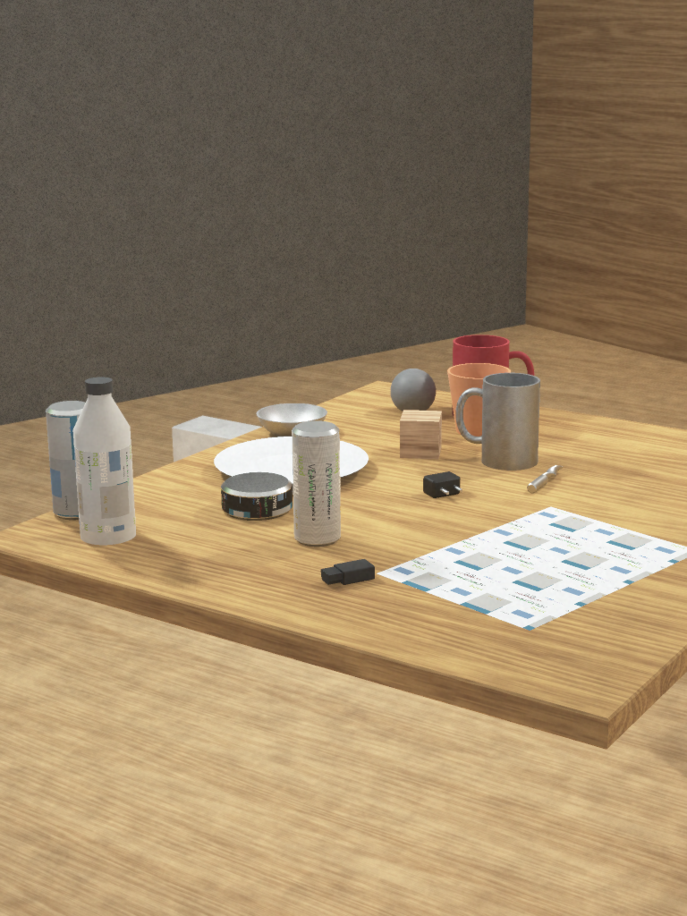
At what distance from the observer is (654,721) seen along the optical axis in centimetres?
307.5

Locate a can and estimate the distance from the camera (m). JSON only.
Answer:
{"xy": [316, 483], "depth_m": 1.652}

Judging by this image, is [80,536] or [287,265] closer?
[80,536]

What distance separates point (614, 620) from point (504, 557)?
193 millimetres

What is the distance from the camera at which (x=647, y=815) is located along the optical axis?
8.959ft

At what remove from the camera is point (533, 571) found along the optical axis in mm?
1603

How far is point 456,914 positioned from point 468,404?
0.908 m

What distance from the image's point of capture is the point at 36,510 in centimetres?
435.1

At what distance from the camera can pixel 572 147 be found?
20.320ft

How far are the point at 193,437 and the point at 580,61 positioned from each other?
301.5 centimetres

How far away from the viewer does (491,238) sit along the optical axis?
637.9 cm

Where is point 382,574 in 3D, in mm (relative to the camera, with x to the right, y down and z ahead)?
(42, 125, 1598)

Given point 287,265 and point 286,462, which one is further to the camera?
point 287,265

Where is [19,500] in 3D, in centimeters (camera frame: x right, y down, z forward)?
(-96.0, 12.6, 443.5)

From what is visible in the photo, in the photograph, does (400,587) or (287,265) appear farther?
(287,265)

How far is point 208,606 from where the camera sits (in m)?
1.521

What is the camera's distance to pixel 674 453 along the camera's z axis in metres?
1.992

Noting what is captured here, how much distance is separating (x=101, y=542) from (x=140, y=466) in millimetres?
3066
